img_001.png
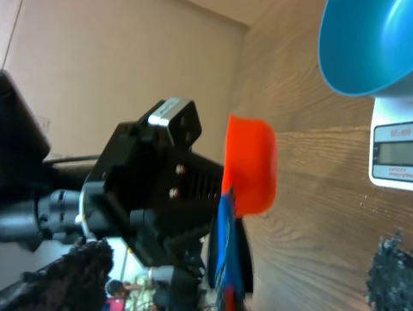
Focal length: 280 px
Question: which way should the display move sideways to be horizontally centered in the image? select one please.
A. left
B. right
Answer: A

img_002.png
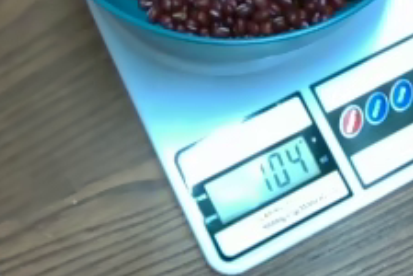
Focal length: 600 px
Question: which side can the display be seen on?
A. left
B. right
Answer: B

